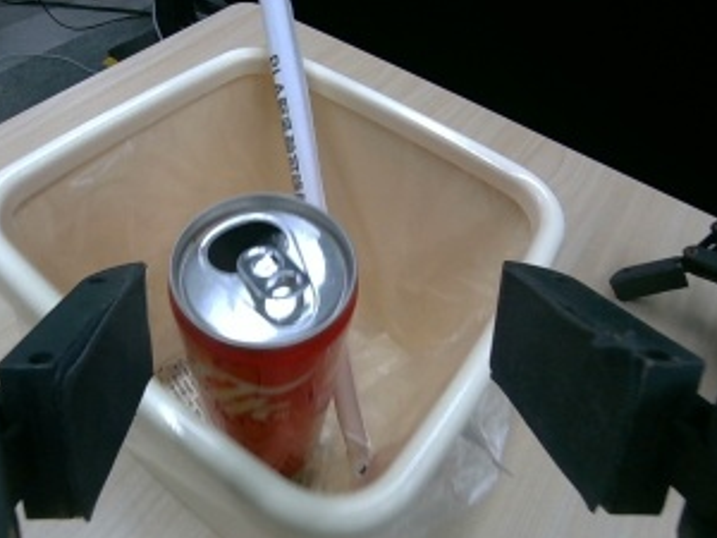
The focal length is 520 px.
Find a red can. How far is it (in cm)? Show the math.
Position in the image: (264, 271)
Edge pixels: (174, 306), (340, 349)
Apparent span = sqrt((340 - 174)^2 + (349 - 306)^2) = 171 px
Physical span: about 5.0 cm
Depth = focal length * physical span / apparent span = 520 * 5.0 / 171 = 15.2 cm
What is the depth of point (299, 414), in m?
0.173
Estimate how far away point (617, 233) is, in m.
0.387
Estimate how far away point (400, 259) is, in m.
0.263
